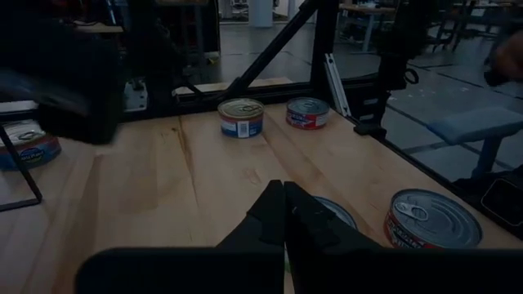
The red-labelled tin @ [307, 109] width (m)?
My estimate is 0.078 m.
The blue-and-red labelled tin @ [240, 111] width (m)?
My estimate is 0.075 m.
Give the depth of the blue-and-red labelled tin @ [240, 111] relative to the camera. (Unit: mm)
I'd estimate 478 mm.
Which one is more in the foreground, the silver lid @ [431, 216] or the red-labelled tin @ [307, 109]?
Looks like the silver lid.
